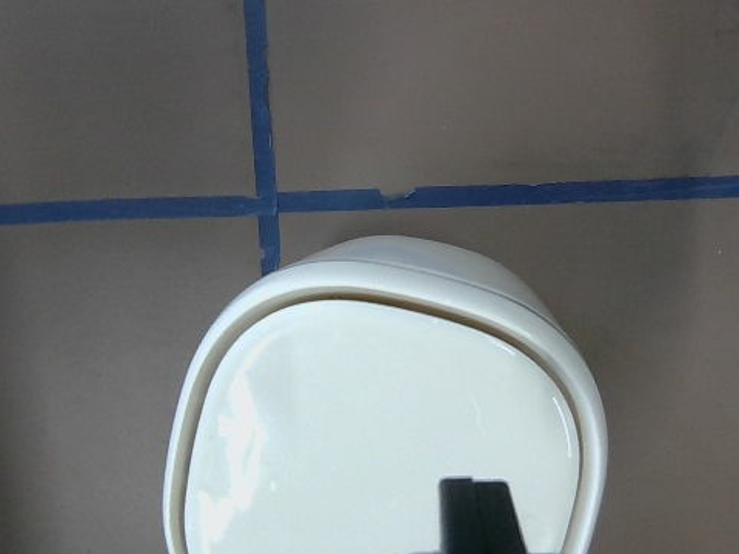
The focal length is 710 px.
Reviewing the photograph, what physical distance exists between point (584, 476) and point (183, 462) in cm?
11.8

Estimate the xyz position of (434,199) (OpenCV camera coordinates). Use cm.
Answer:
(3.0, -3.6, 32.6)

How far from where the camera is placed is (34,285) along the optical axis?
363 millimetres

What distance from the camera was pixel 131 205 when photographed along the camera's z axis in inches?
13.68

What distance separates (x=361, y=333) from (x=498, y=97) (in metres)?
0.162

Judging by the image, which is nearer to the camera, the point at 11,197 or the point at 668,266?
the point at 668,266

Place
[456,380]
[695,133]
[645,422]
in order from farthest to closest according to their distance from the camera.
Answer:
[645,422] → [695,133] → [456,380]

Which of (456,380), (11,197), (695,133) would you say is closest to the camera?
(456,380)

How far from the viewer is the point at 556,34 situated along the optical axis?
30.6 centimetres

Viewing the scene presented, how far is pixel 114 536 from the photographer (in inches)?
15.05

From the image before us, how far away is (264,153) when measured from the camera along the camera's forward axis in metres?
0.334

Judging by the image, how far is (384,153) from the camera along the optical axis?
1.069 feet

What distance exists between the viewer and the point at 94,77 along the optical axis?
0.338 metres

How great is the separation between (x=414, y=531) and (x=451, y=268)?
81mm

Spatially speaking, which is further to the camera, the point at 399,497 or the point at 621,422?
the point at 621,422

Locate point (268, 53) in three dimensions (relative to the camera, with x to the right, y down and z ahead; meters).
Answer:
(-0.046, -0.102, 0.325)

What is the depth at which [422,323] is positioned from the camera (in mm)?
196

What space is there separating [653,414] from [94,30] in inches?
12.43

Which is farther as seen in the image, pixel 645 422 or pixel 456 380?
pixel 645 422

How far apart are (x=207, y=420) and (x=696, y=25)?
25.6 centimetres

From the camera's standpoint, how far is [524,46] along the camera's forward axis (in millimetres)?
309

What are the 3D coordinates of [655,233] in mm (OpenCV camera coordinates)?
(130, -20, 315)

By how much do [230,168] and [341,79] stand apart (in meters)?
0.067
